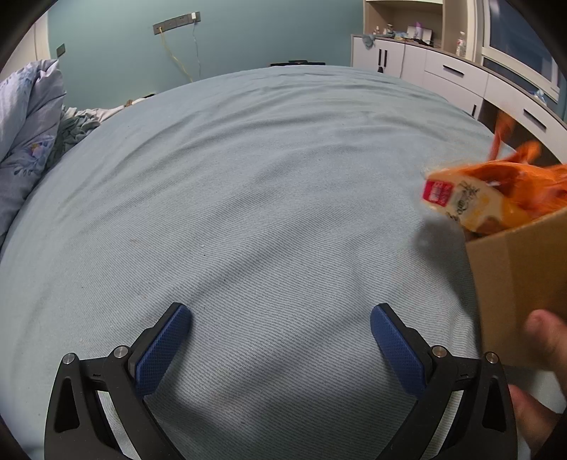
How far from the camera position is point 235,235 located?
0.136 m

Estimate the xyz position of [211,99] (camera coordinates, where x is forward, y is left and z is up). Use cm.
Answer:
(35.9, 13.9, 29.1)

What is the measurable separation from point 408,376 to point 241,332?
7.7 centimetres

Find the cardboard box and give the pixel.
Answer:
(521,280)

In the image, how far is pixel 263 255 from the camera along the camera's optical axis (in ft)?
0.413

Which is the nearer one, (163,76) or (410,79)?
(410,79)

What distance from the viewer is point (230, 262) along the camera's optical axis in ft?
0.405

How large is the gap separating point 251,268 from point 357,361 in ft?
0.244

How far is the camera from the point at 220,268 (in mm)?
121

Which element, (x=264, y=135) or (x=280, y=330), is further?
(x=264, y=135)

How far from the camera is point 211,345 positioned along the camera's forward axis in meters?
0.094

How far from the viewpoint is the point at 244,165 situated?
0.186 meters

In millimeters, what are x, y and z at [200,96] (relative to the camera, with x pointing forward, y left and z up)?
(397, 183, 336)

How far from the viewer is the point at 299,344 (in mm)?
94

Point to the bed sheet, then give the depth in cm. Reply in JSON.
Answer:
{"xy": [266, 198], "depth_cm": 15.7}

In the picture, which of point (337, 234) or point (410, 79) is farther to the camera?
point (410, 79)

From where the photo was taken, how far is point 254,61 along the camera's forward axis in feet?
3.889

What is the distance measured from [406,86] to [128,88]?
172.4cm

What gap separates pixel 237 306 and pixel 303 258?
45 mm
